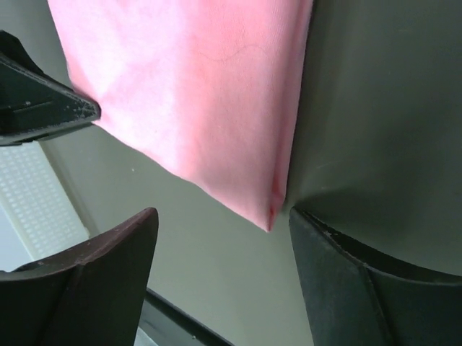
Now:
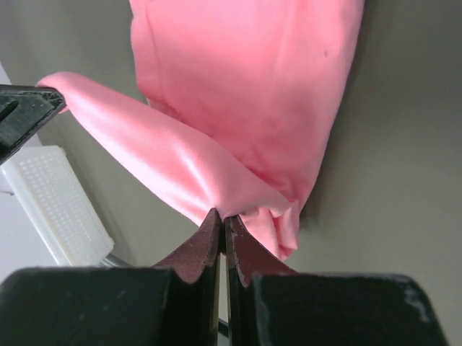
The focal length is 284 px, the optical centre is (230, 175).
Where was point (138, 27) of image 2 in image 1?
out of view
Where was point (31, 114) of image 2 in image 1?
moved
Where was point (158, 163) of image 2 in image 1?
out of view
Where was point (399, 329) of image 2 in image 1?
on the gripper
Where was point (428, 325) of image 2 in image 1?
on the gripper
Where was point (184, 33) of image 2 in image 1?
out of view
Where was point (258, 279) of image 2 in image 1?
on the gripper
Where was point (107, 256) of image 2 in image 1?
hidden
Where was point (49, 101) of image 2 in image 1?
moved
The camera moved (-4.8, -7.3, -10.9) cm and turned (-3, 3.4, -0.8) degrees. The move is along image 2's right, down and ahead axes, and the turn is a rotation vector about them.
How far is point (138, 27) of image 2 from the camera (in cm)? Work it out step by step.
Match in image 1: out of view, so can't triangulate
Depth by eye ≈ 26.3 cm
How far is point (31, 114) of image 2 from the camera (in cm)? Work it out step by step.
Match in image 1: it moved, so can't triangulate
Depth by eye ≈ 22.9 cm
